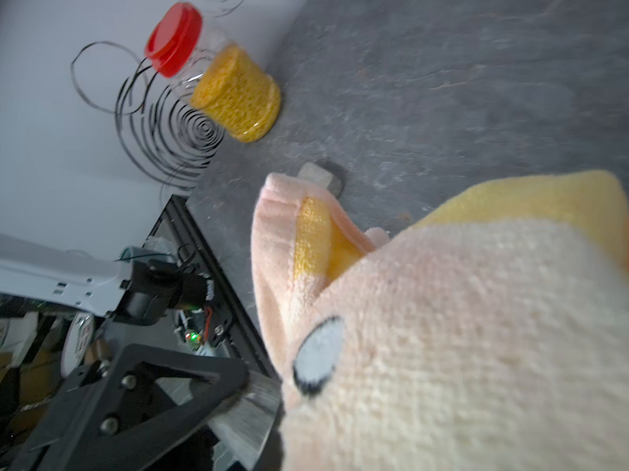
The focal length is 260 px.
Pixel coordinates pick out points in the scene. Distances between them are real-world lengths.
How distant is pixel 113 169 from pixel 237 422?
0.66 m

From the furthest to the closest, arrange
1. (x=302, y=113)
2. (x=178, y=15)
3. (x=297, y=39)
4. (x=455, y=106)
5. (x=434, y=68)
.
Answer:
1. (x=297, y=39)
2. (x=302, y=113)
3. (x=178, y=15)
4. (x=434, y=68)
5. (x=455, y=106)

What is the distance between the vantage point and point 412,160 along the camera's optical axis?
0.35 metres

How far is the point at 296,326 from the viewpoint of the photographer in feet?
0.28

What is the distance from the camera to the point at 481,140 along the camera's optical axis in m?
0.31

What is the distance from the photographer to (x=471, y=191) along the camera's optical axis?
68mm

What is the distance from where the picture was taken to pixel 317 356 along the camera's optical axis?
61 millimetres

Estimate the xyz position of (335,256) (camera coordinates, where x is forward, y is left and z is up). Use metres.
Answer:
(0.093, -0.008, -0.007)

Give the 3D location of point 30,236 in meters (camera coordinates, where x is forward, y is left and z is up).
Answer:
(0.580, 0.609, -0.003)

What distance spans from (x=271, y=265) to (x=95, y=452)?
0.11 meters

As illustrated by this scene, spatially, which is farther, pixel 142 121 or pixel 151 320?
pixel 142 121

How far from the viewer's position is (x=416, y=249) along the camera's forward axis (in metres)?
0.06

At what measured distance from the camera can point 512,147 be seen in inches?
11.27

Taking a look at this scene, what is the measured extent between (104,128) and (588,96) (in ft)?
2.53

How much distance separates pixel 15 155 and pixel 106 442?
63.6 cm

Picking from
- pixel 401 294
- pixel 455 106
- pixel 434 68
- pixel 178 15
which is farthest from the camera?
pixel 178 15

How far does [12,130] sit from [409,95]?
681 mm

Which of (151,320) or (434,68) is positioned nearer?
(434,68)

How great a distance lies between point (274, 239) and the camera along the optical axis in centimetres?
9.5

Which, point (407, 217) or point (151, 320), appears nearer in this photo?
point (407, 217)

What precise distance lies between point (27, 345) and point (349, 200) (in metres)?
1.33

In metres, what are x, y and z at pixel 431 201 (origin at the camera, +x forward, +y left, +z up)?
(0.323, -0.145, 0.039)

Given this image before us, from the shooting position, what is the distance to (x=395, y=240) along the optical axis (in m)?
0.07
